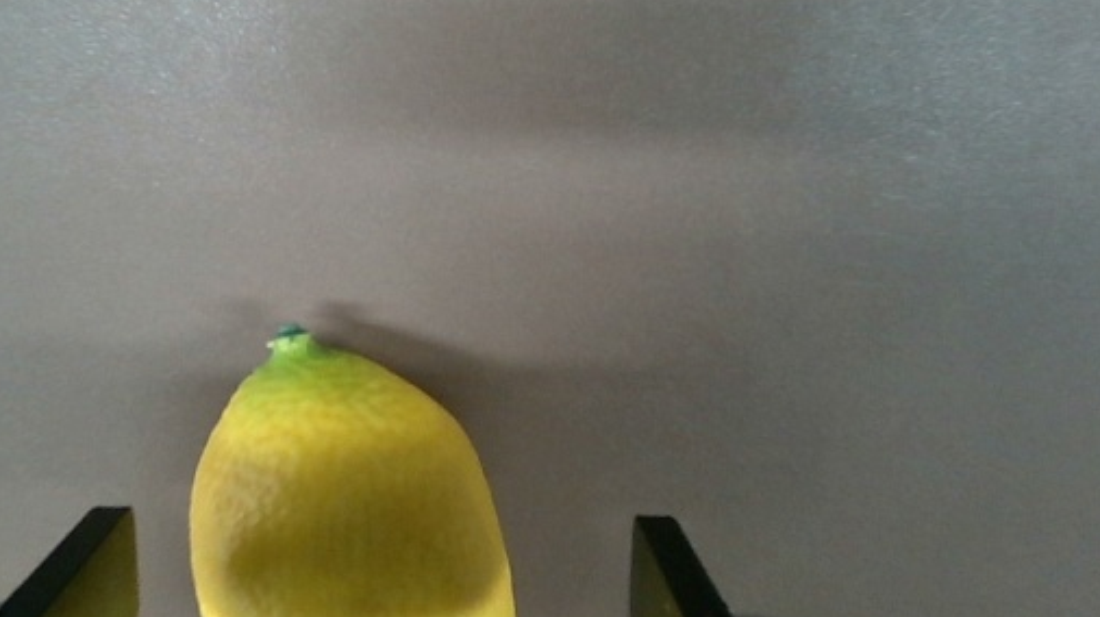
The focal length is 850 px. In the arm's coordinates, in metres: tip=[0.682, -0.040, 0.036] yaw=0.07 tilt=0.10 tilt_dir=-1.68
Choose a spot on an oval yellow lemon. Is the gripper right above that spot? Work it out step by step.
Oval yellow lemon: pixel (355, 565)
Where the gripper would land: (384, 555)
Error right in the image ≈ -0.003 m
Error up in the image ≈ 0.008 m
Image right, in the arm's axes = (cos(yaw), sin(yaw)) = (cos(0.07), sin(0.07)) = (0.998, 0.070)
Image up, in the arm's axes = (-sin(yaw), cos(yaw)) = (-0.070, 0.998)
Move = error right × image right + error up × image up = -0.003 × (0.998, 0.070) + 0.008 × (-0.070, 0.998) = (-0.004, 0.008) m
Target = tip + move = (0.682, -0.040) + (-0.004, 0.008) = (0.678, -0.032) m
Distance to move = √((-0.004)² + 0.008²) = 0.009 m
Lined up (within 0.02 m)? 0.009 < 0.02, so yes
